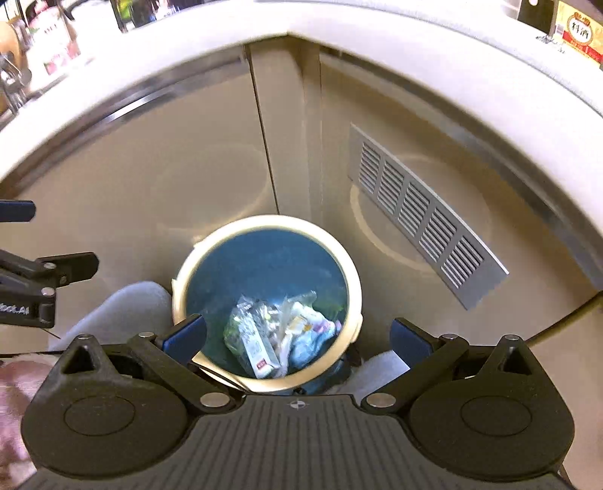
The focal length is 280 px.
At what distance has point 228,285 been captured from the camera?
556mm

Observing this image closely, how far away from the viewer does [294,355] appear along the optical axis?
52.6cm

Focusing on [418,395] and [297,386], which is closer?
[418,395]

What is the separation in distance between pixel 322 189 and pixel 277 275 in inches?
8.01

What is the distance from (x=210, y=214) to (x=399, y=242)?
0.957 feet

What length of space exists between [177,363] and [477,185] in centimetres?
22.2

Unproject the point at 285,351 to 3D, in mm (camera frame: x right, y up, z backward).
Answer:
(-26, -196, -529)

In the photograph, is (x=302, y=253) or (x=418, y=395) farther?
(x=302, y=253)

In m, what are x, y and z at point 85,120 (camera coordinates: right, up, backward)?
(-0.236, 0.144, -0.220)

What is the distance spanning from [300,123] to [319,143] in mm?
44

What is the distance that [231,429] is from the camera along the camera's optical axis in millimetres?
47

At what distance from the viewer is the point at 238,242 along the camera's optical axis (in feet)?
1.596

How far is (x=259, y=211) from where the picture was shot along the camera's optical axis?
495 mm

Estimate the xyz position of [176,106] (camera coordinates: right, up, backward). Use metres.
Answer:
(-0.144, 0.170, -0.279)

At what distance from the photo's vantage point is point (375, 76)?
21.9 centimetres

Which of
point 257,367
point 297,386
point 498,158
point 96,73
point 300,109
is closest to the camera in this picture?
point 498,158

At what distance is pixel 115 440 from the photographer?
0.037m

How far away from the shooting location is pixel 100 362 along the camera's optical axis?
6.3 centimetres

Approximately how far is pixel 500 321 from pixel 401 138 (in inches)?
7.74

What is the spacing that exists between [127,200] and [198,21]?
0.253 metres

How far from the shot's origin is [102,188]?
0.295 metres

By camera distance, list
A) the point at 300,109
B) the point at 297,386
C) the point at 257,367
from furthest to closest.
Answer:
the point at 257,367 → the point at 300,109 → the point at 297,386

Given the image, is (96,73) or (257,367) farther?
(257,367)
